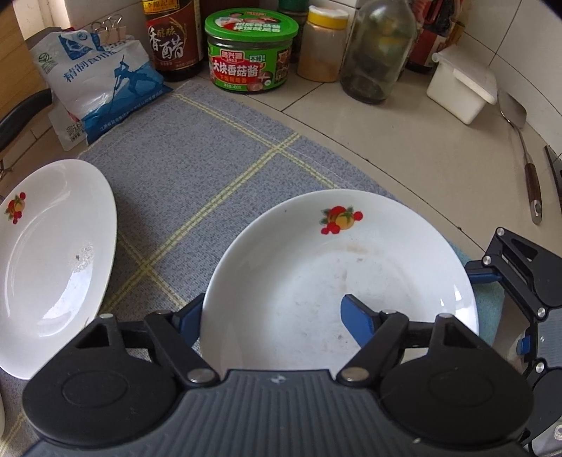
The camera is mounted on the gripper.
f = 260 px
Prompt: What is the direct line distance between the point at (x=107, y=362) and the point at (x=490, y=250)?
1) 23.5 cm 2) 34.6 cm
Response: 1)

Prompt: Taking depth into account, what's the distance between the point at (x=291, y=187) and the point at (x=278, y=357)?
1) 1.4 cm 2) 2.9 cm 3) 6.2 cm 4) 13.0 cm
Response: 4)

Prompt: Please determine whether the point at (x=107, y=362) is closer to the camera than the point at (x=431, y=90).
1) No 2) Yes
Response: 2)

